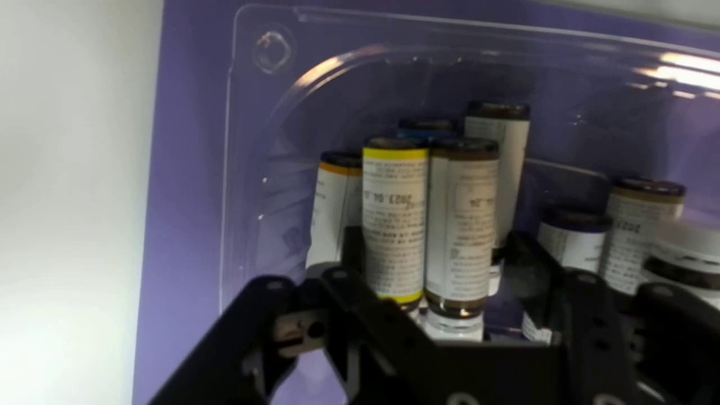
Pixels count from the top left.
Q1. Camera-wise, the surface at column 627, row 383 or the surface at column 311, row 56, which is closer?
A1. the surface at column 627, row 383

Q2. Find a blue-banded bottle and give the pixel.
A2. column 425, row 134

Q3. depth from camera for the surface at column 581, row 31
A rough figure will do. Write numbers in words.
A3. one hundred sixty-three millimetres

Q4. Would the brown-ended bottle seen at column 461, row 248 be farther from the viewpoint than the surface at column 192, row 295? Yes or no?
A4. no

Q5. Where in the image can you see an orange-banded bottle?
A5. column 332, row 214

